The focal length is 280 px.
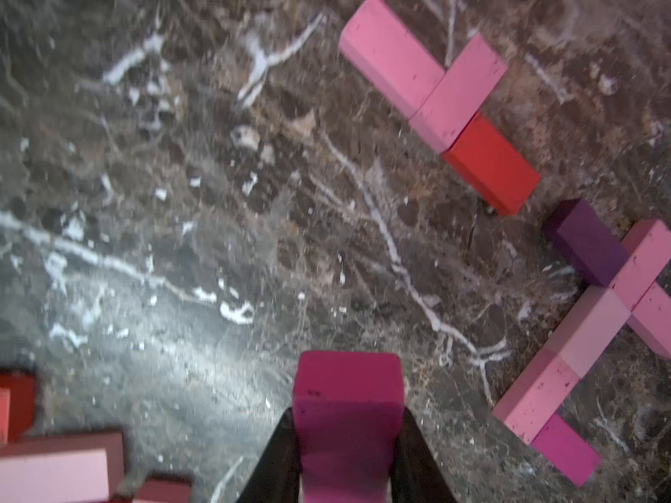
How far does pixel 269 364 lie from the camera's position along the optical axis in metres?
0.185

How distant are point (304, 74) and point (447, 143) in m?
0.098

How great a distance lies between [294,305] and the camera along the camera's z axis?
0.608 feet

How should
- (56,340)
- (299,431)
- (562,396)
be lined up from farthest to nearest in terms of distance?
1. (562,396)
2. (56,340)
3. (299,431)

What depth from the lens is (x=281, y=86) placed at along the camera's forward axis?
0.575 ft

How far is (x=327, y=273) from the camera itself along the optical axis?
187 millimetres

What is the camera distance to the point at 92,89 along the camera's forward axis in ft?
0.531

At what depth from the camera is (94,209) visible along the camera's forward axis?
0.545ft

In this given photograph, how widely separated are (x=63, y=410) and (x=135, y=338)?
5.7cm

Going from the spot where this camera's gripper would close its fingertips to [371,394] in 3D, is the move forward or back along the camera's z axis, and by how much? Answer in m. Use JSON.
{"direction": "back", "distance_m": 0.018}

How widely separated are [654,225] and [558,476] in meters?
0.201

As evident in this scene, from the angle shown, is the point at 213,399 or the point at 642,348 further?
the point at 642,348

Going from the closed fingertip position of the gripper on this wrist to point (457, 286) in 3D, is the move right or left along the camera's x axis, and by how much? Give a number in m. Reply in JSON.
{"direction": "right", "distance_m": 0.085}

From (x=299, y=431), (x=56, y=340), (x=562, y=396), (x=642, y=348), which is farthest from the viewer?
(x=642, y=348)

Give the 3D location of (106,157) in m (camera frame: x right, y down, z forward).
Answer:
(-0.130, -0.050, 0.165)

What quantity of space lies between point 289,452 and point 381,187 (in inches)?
5.96

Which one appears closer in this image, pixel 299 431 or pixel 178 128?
pixel 299 431

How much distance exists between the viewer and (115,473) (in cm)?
16.7

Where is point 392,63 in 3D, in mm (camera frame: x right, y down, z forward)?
(34, -104, 170)

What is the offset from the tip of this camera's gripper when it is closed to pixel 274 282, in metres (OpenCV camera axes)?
(-0.042, -0.034, 0.089)

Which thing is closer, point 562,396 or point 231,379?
point 231,379

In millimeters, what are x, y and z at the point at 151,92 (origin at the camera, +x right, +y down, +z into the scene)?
(-105, -85, 166)

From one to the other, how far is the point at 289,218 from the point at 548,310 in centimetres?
20.6

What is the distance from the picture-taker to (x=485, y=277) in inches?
8.02

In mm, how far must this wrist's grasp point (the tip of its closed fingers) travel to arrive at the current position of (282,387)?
105

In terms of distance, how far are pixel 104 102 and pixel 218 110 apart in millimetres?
61

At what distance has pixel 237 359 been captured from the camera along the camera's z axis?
0.597ft
